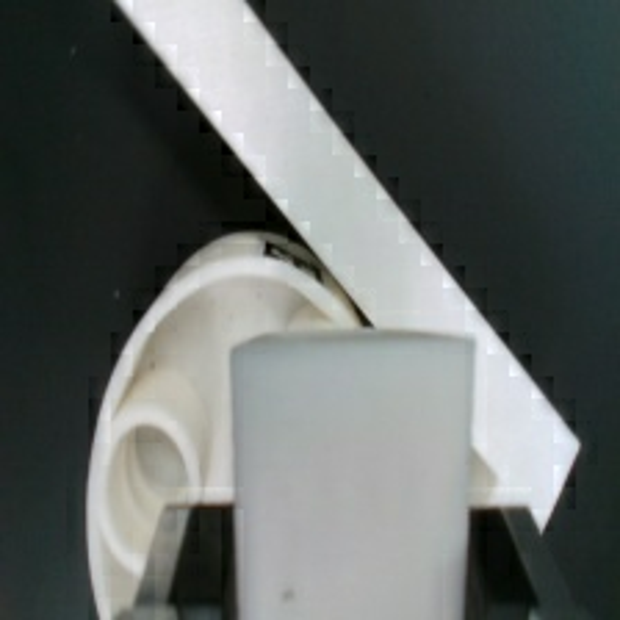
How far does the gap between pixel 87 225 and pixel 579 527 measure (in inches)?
7.76

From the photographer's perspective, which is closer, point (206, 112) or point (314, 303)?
point (206, 112)

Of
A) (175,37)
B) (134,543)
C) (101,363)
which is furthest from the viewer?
(101,363)

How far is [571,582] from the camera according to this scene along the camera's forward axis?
0.178 metres

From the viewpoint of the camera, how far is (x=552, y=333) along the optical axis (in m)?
0.163

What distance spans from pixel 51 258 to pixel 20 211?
13mm

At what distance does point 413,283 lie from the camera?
0.128 m

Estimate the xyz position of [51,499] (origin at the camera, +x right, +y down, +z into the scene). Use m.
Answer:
(-0.099, 0.041, 0.165)

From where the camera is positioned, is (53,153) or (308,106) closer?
(308,106)

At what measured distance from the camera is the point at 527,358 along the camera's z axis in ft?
0.539

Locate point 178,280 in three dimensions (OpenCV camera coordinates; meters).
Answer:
(-0.041, -0.004, 0.132)

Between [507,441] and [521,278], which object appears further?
[521,278]

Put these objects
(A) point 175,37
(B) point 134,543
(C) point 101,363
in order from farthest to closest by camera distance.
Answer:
(C) point 101,363 > (B) point 134,543 > (A) point 175,37

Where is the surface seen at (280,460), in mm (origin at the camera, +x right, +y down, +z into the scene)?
(-6, 15, 74)

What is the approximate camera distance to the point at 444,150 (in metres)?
0.154

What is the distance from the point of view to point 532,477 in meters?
0.138

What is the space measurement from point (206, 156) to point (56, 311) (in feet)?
0.205

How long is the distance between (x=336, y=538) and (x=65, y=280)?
125mm

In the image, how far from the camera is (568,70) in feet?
0.496

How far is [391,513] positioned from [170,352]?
0.092 m

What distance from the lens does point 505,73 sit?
15.1 cm

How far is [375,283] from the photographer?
5.03 inches

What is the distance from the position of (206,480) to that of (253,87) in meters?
0.077
